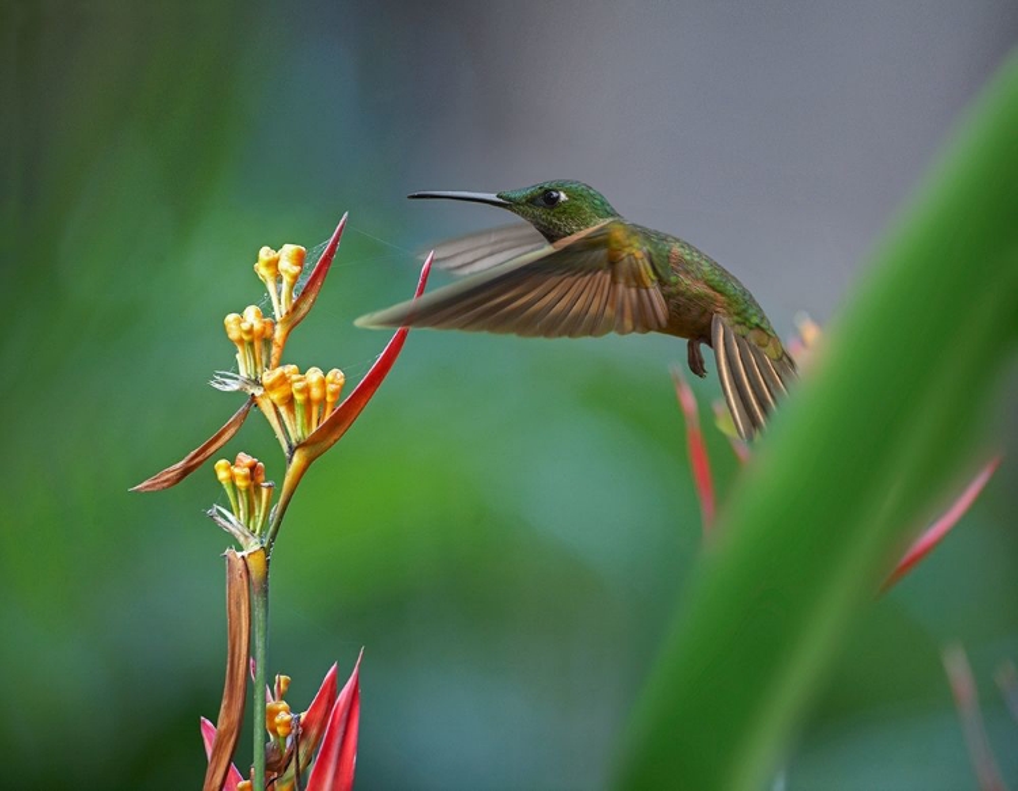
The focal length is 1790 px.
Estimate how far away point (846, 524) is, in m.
0.244
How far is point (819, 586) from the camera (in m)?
0.247
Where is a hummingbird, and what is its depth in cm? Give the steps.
Location: (600, 291)
Opposite edges: (409, 197), (792, 360)
Size in pixels = sqrt((792 - 409)**2 + (360 - 197)**2) = 416 px
Actual size ~ 10.6 cm
Depth = focal length * actual size / size in pixels = 1790 * 10.6 / 416 = 45.6 cm
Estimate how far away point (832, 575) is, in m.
0.246
